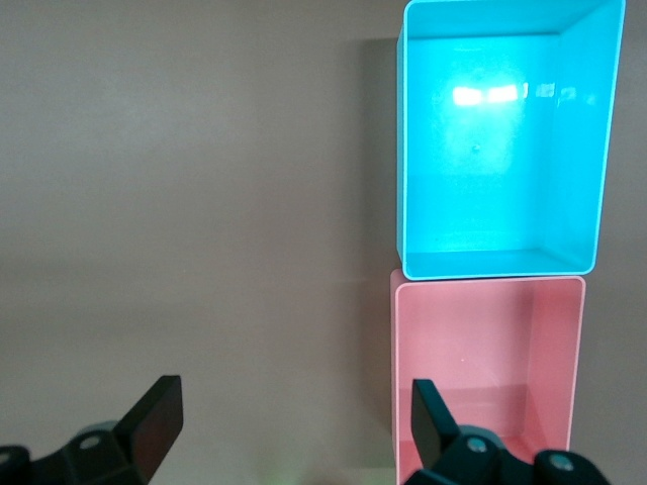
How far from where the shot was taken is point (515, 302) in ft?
1.956

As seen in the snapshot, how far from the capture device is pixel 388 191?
1.840 ft

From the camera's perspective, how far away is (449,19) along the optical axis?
0.465m

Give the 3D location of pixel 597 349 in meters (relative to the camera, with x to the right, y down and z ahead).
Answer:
(0.426, 0.165, 0.606)

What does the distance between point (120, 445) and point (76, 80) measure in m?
0.579

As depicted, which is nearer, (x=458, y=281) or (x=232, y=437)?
(x=458, y=281)

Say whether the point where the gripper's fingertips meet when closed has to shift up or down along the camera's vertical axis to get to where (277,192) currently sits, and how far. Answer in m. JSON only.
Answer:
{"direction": "up", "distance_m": 0.134}

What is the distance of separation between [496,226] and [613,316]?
0.770ft

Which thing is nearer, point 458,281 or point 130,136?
point 458,281

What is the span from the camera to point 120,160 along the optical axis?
1.810 ft

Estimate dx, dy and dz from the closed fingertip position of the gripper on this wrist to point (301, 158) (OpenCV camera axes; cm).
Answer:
(-2.3, -18.1, 38.7)

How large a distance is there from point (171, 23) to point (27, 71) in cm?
20.9

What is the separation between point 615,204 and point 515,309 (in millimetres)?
207

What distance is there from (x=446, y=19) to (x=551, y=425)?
581 mm

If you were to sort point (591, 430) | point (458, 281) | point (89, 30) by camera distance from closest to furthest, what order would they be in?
1. point (458, 281)
2. point (89, 30)
3. point (591, 430)

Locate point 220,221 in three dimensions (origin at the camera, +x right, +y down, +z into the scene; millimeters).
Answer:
(-153, -33, 570)

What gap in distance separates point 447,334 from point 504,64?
39.8cm

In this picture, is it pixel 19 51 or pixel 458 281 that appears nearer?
pixel 458 281

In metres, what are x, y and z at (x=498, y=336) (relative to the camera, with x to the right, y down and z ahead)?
(0.270, 0.145, 0.608)

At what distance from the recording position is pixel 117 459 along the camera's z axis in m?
0.100

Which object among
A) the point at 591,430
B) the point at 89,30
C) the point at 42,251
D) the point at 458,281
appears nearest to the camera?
the point at 458,281

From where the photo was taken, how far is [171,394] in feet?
0.459

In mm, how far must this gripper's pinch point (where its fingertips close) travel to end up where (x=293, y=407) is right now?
514

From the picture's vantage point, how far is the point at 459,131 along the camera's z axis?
547mm

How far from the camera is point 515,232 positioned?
576 mm

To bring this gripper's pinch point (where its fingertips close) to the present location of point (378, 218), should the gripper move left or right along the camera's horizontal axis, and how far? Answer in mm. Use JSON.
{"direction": "right", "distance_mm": 87}

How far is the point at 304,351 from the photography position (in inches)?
24.12
